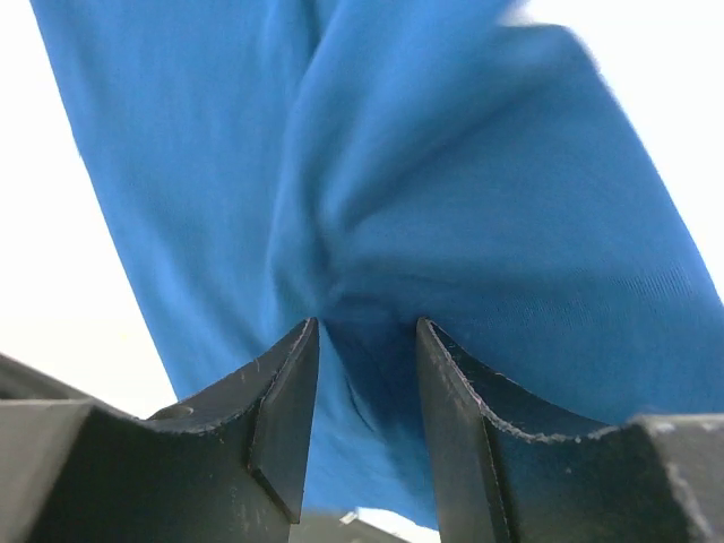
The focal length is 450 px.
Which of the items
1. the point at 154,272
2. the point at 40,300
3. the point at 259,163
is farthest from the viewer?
the point at 40,300

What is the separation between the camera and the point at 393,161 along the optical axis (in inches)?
5.09

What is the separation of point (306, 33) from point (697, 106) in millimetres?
105

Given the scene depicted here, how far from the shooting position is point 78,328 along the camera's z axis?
23.5cm

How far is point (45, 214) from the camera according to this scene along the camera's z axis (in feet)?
0.698

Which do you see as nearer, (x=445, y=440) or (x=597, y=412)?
(x=445, y=440)

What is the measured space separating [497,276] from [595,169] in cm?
3.9

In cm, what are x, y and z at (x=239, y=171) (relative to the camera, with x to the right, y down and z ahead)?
(-4.7, -3.8, 15.9)

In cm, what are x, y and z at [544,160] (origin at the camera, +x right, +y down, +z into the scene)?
(4.7, -3.2, 11.9)

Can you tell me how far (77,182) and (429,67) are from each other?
16.7 cm

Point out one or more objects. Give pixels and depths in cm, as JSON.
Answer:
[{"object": "cloth", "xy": [453, 170], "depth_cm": 12.9}]

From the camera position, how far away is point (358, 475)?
7.24 inches

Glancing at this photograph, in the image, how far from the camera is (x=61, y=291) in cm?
23.0

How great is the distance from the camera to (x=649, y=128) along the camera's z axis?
107 millimetres

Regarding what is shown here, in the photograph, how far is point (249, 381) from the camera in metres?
0.092

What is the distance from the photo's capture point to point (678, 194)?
11.0 centimetres

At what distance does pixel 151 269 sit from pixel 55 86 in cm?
8.3

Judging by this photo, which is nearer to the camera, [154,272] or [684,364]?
[684,364]
